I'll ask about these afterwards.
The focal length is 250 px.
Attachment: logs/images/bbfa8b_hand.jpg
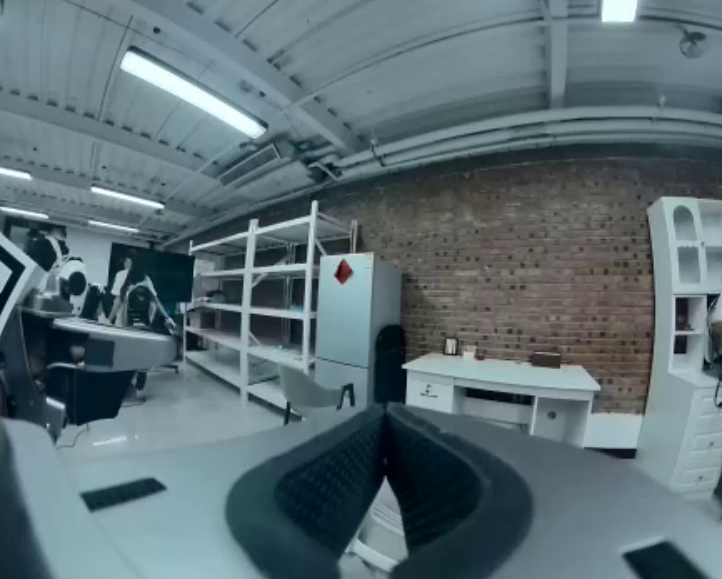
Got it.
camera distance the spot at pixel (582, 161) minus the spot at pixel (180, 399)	-0.87 meters
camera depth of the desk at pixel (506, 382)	1.25 meters
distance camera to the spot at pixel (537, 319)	1.62 meters
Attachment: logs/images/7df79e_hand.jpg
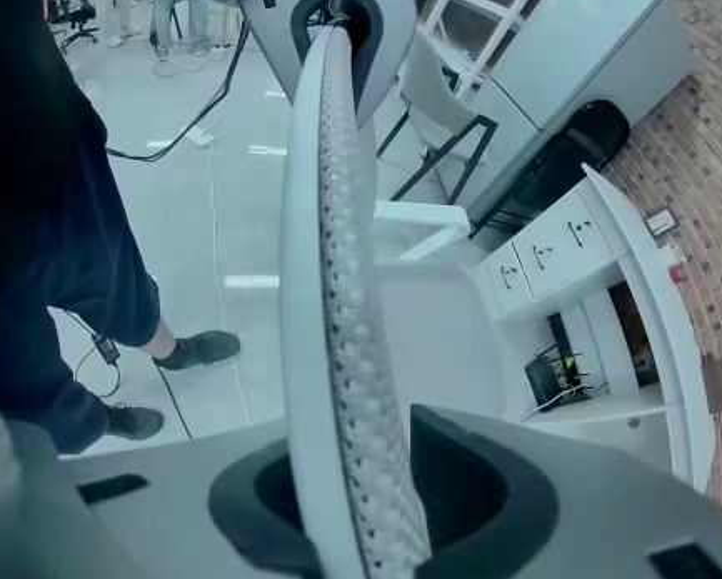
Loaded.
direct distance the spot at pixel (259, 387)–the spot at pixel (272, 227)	0.62 meters
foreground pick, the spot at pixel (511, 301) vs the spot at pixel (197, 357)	The spot at pixel (197, 357)
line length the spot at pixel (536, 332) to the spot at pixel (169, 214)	1.89 meters
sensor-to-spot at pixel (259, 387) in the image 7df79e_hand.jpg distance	0.76 meters
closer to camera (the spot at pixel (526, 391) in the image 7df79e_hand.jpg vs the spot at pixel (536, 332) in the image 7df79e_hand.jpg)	The spot at pixel (526, 391) in the image 7df79e_hand.jpg
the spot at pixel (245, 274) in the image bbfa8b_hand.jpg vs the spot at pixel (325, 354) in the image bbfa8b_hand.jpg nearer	The spot at pixel (325, 354) in the image bbfa8b_hand.jpg
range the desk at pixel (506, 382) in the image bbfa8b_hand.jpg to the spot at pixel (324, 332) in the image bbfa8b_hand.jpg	1.33 meters
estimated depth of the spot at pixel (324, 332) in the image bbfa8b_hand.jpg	1.96 meters
